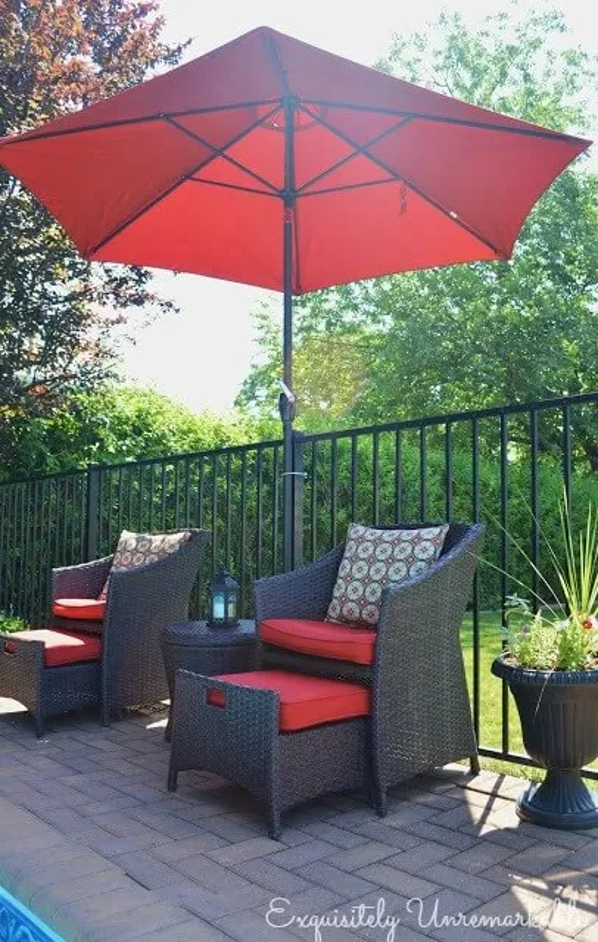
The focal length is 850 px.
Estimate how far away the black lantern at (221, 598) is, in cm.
359.4
